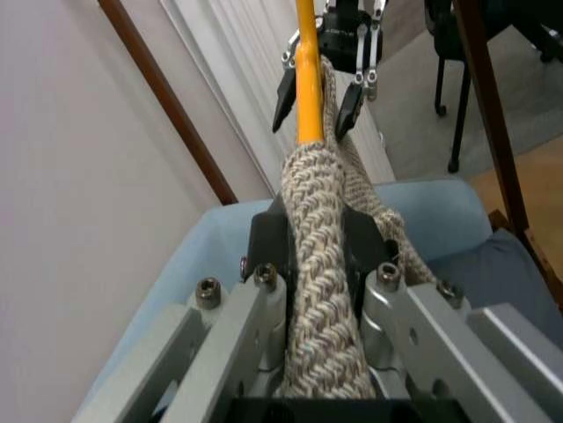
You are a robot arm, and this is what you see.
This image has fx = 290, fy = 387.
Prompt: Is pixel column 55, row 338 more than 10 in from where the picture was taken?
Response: yes

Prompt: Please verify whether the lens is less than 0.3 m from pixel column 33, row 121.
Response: no

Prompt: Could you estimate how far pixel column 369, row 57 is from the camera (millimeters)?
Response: 339 mm

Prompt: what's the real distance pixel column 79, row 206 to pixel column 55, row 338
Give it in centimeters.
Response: 22.6 cm

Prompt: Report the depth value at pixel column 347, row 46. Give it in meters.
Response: 0.353 m

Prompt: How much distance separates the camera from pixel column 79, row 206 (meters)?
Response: 0.666 m

